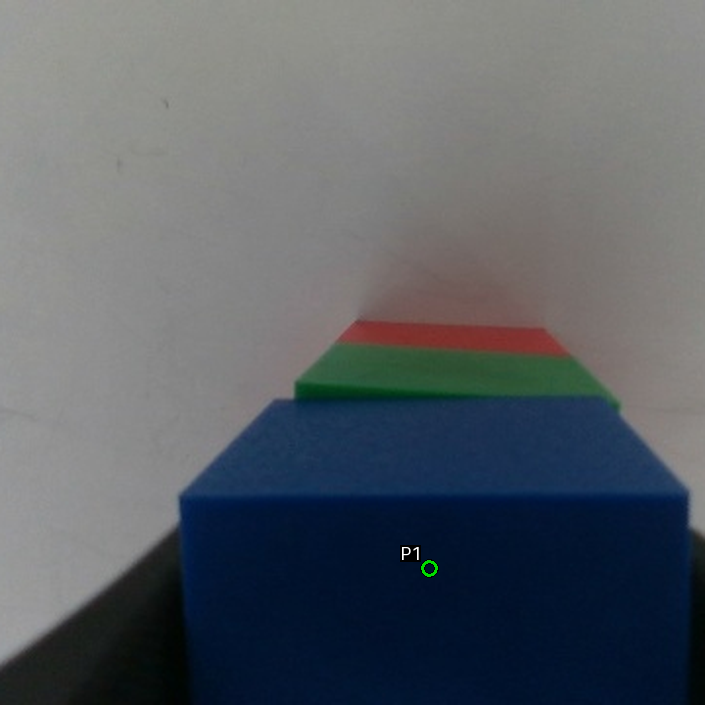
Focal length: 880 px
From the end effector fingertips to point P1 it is 20 mm.
